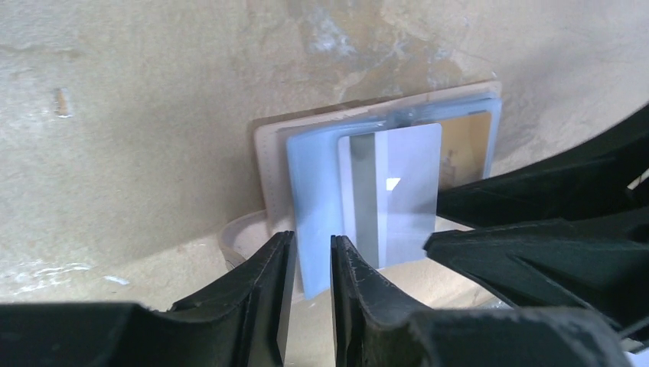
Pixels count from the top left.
How far away does the point at 38,43 sit from the point where this was shot in inches? Answer in JSON.
=> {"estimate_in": 4}
Taking 4 in as the threshold, is the point at 150,248 beyond it from the camera? Answer in JSON.
=> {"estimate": true}
Estimate the distance from the camera to the point at 491,193. (Unit: inches) Answer in JSON.
=> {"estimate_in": 7}
Measure the point at 235,215 to the point at 49,92, straight line. (Unit: inches) Answer in JSON.
=> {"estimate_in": 3}
Guess how far the point at 631,335 is from the lens. (Unit: inches) Answer in JSON.
=> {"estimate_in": 5}
Checking: how far is the point at 49,92 from my camera right now in inches? Answer in JSON.
=> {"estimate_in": 4}
What's the camera depth reading for the point at 516,194 in inches? Answer in JSON.
=> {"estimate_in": 7}
Depth estimate for the point at 235,215, please. (Unit: inches) Answer in JSON.
=> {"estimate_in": 6}
